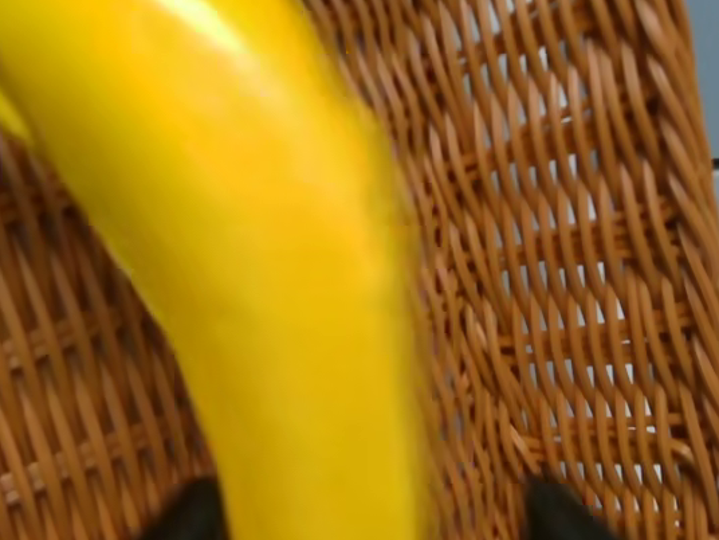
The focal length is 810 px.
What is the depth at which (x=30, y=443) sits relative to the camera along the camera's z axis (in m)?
0.156

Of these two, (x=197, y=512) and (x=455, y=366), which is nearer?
(x=197, y=512)

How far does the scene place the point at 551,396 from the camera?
0.699 ft

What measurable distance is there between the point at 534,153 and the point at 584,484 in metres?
0.088

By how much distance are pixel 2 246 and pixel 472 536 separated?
0.139 meters

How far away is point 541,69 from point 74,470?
0.450 ft

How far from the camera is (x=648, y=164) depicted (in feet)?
0.621

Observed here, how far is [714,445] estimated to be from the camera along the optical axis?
195 millimetres

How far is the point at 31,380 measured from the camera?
15.4 centimetres

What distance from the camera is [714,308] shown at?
0.189 metres

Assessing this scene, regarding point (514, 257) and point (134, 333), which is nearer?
point (134, 333)

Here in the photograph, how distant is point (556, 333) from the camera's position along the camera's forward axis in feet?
0.683

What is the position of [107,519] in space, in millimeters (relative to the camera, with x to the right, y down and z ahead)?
(-51, 51, 163)

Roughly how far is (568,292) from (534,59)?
57mm

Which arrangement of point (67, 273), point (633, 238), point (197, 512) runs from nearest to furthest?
point (197, 512)
point (67, 273)
point (633, 238)

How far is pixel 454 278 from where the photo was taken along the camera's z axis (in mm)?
216

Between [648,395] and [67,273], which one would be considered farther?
[648,395]

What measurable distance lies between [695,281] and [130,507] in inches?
5.29

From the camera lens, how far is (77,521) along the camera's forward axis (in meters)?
0.160

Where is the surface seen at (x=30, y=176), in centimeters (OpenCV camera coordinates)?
(-6.3, -1.8, 15.6)

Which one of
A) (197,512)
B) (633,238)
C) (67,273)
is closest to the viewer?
(197,512)

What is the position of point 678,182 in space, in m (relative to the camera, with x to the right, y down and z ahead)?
(0.072, -0.020, 0.186)

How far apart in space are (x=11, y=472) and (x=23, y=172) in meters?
0.057
